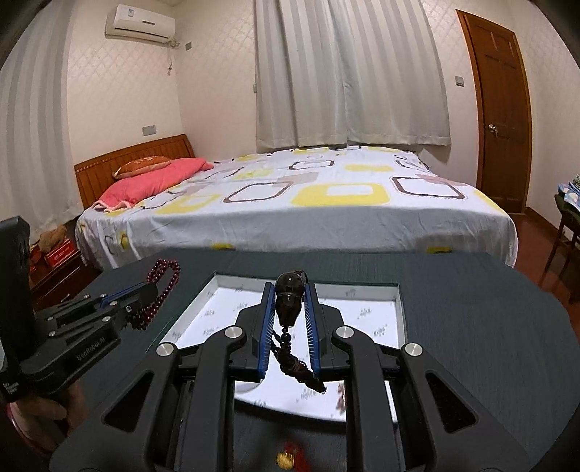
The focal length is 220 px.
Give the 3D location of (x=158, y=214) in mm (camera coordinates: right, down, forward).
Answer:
(-501, -77, 743)

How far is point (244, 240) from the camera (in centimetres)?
59.6

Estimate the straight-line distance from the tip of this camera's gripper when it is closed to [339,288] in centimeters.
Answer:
22.4

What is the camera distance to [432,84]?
3.993 ft

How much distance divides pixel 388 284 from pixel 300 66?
1817mm

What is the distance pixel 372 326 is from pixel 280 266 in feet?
0.840

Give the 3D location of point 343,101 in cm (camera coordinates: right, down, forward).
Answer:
(42.1, -105.5, 152.1)

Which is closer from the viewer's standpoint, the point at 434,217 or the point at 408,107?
the point at 434,217

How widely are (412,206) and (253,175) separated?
2.585 ft

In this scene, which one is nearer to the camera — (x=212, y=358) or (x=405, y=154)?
(x=212, y=358)

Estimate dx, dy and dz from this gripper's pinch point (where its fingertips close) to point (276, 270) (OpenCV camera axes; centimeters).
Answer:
(-3.0, 4.1, 34.5)

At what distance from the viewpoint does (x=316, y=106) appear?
1581 mm

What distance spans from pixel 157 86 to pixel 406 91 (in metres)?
2.277

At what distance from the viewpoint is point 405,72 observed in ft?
4.074

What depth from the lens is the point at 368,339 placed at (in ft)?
0.239

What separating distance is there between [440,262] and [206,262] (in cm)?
55.2

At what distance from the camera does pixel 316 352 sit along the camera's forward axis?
72 mm

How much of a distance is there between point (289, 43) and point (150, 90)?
1.368 metres

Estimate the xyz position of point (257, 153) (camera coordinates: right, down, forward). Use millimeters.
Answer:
(-298, -747, 1963)

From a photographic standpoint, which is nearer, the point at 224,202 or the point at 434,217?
the point at 434,217

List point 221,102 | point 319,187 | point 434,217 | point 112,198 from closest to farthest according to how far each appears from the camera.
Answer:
point 434,217, point 319,187, point 112,198, point 221,102

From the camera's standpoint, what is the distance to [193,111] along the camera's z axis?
75.55 inches

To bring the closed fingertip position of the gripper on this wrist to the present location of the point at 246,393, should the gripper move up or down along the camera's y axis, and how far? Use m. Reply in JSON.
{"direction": "down", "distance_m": 0.153}

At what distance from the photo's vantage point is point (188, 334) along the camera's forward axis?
0.308 meters

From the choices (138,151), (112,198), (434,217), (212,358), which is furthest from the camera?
(138,151)

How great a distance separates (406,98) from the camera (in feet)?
4.404

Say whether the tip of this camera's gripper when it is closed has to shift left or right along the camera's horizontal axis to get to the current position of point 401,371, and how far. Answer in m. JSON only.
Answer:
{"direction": "right", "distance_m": 0.038}
